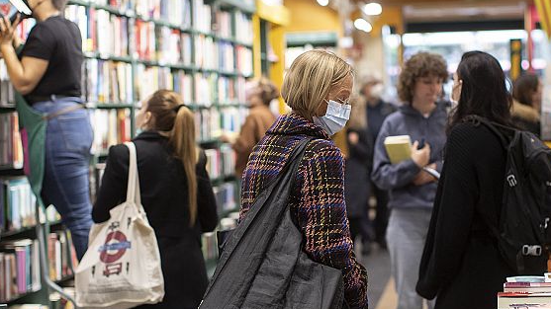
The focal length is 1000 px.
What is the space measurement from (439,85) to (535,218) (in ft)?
5.79

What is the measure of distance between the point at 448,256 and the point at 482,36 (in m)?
17.8

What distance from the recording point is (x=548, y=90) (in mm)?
5896

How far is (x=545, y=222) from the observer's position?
135 inches

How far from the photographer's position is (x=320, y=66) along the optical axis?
285cm

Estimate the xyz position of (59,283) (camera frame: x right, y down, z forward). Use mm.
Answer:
(-1302, 782, 6023)

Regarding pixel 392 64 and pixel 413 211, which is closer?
pixel 413 211

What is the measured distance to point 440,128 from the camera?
5.08 meters

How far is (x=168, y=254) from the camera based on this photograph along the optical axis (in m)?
4.19

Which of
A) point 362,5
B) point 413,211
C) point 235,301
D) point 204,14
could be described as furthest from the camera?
point 362,5

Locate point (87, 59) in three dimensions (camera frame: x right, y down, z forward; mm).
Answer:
(-1163, -587, 6209)

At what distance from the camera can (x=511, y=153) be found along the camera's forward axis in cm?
342

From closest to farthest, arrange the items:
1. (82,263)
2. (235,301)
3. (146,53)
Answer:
(235,301) < (82,263) < (146,53)

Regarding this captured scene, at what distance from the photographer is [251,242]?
2672 millimetres

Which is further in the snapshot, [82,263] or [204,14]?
[204,14]

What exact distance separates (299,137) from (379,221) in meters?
8.59

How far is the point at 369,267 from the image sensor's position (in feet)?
32.4

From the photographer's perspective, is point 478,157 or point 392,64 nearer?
point 478,157

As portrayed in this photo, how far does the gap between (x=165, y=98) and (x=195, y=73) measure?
16.2ft

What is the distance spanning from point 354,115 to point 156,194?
5551mm

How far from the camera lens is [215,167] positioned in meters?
9.58

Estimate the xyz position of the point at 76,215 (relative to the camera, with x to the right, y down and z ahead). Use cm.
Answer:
(-100, 31, 502)

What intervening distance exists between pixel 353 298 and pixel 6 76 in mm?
2934
